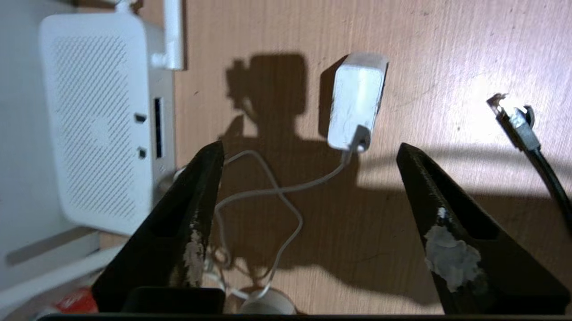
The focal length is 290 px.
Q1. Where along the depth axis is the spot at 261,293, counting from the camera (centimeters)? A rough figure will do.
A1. 30 centimeters

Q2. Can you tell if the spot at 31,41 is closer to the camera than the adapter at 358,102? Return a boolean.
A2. false

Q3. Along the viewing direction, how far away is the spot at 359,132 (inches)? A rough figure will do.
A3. 7 inches

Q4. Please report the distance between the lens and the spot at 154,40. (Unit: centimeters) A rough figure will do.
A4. 24 centimeters

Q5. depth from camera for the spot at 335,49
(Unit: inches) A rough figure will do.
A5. 9 inches

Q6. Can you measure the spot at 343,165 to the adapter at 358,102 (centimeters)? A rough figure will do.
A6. 8 centimeters

